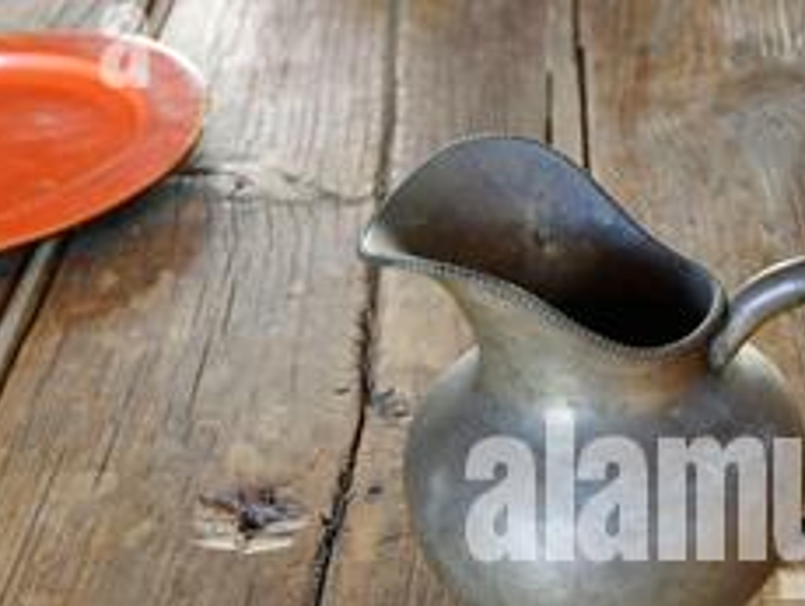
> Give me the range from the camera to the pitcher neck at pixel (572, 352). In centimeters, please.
About 59.8 centimeters
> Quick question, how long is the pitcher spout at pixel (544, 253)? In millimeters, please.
About 88 millimeters
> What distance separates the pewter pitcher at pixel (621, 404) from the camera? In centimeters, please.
About 60.7 centimeters
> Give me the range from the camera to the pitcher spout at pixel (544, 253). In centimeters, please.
About 64.5 centimeters
